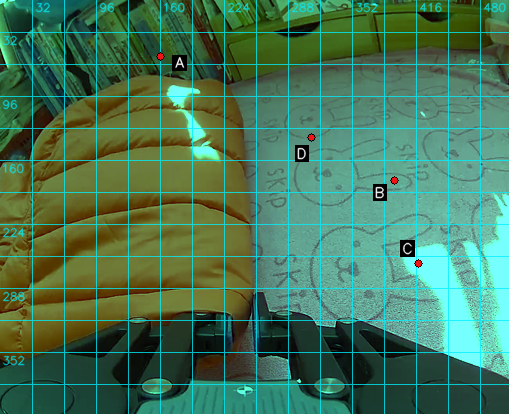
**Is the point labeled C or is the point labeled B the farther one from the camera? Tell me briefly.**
I'd go with the point labeled B.

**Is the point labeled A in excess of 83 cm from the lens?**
no

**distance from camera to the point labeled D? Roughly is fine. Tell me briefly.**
The point labeled D sits about 31 cm away.

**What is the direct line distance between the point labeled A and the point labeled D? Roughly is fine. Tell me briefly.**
The distance is about 36 cm.

